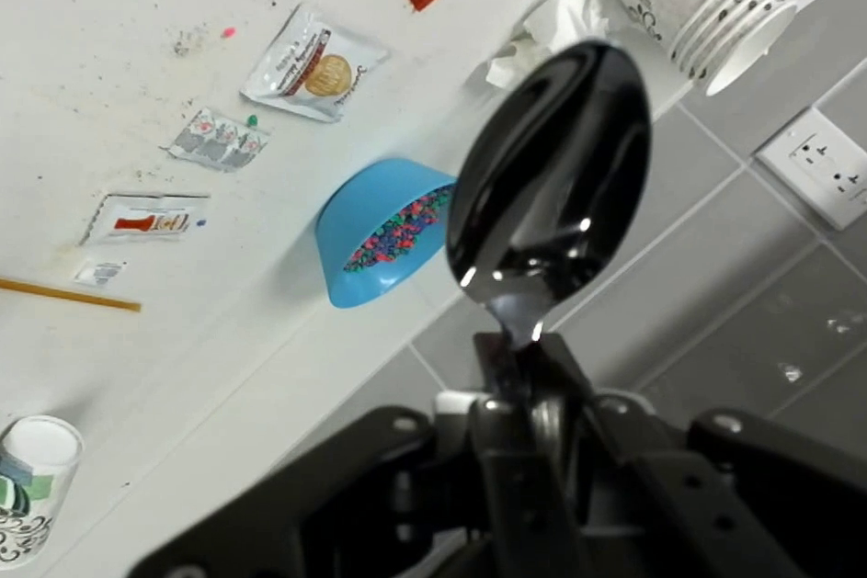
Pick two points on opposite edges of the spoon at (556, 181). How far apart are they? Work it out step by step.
True size ≈ 6.0 cm
Opposite edges: (460, 287), (643, 86)
Size in pixels = √((643 - 460)² + (287 - 86)²) = 272 px
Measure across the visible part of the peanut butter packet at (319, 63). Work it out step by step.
True size ≈ 6.5 cm
Opposite edges: (289, 110), (342, 29)
Size in pixels = √((342 - 289)² + (110 - 29)²) = 97 px
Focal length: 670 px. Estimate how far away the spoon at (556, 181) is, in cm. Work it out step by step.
Depth = focal length · true size / size in pixels = 670 · 6.0 / 272 = 14.8 cm
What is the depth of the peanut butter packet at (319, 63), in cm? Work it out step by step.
Depth = focal length · true size / size in pixels = 670 · 6.5 / 97 = 44.9 cm
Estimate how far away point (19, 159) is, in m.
0.36
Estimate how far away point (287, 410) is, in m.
1.04
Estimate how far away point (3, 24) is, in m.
0.29
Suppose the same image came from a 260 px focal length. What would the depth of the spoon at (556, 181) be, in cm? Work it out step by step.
Depth = focal length · true size / size in pixels = 260 · 6.0 / 272 = 5.7 cm
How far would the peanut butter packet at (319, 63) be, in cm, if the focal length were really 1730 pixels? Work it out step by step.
Depth = focal length · true size / size in pixels = 1730 · 6.5 / 97 = 115.9 cm
